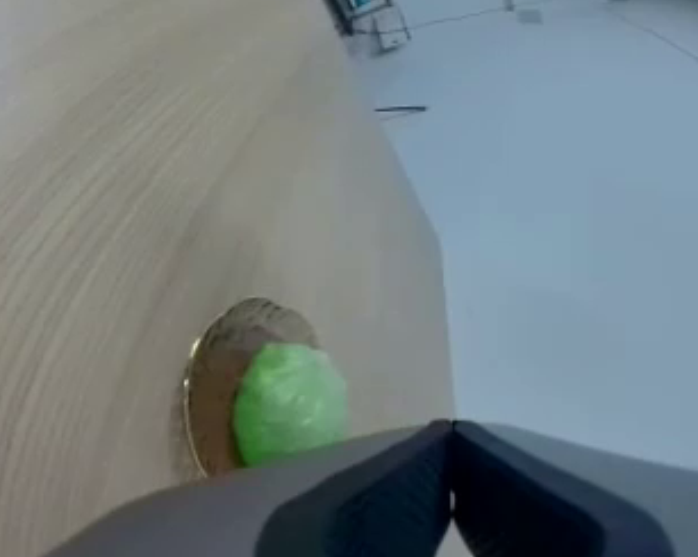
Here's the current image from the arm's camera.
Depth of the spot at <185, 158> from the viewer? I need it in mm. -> about 257 millimeters
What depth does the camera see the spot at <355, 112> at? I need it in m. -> about 0.608 meters
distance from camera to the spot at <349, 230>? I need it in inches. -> about 19.2 inches
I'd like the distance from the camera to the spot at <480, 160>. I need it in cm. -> about 116.5 centimeters
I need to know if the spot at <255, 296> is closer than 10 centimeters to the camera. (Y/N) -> N
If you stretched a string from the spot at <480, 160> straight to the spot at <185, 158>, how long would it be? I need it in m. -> about 1.149 meters
